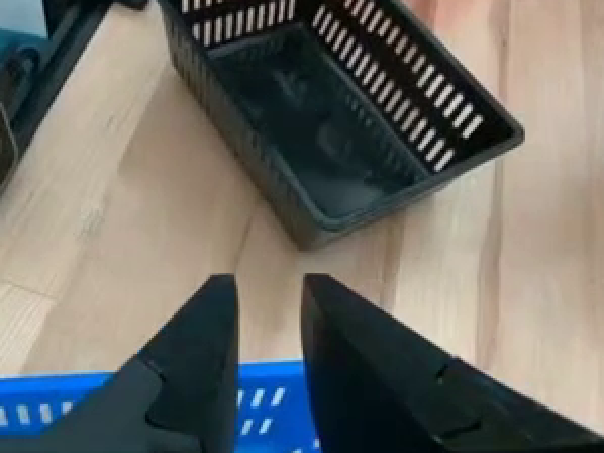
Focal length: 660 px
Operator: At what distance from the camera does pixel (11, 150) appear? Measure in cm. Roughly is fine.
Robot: 27 cm.
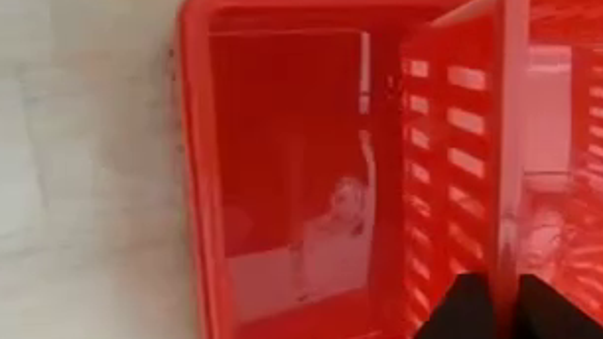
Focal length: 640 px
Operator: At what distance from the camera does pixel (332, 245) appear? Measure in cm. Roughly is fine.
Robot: 23 cm.
